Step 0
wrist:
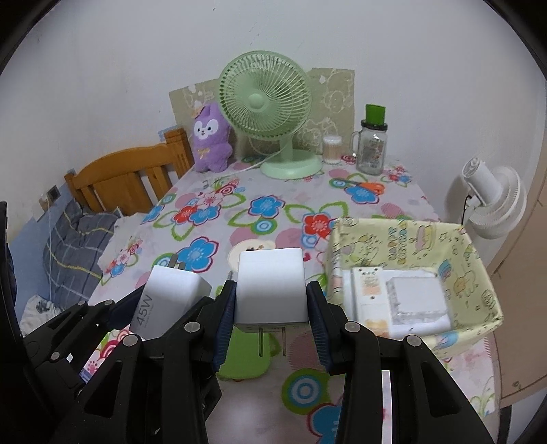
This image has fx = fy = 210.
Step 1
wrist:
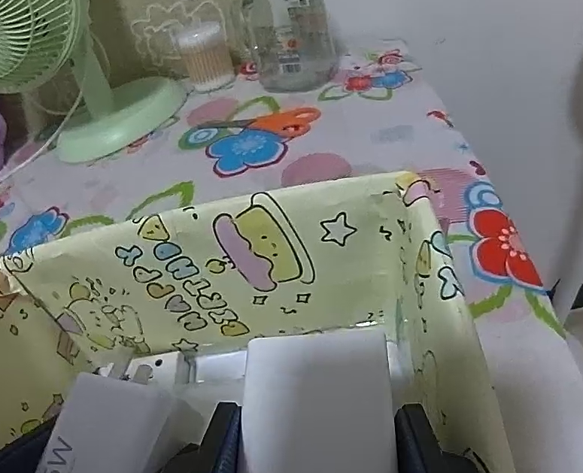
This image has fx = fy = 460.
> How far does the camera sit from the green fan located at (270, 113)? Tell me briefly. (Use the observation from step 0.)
38.2 centimeters or so.
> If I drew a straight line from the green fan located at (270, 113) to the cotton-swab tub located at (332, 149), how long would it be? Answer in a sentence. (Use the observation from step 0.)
My estimate is 23.9 centimeters.
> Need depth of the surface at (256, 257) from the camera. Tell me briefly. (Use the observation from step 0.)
About 12.3 centimeters.
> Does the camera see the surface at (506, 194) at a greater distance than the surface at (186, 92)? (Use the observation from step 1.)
Yes.
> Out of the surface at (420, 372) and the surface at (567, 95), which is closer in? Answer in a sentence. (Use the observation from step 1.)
The closer one is the surface at (420, 372).
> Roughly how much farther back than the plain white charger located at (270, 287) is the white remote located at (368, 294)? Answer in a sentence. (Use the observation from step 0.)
The white remote located at (368, 294) sits 12.5 centimeters further back.
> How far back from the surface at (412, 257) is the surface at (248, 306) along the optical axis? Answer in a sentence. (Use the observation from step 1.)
The surface at (248, 306) is farther by 4.9 centimeters.
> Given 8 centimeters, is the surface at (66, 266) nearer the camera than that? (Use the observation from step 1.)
No.
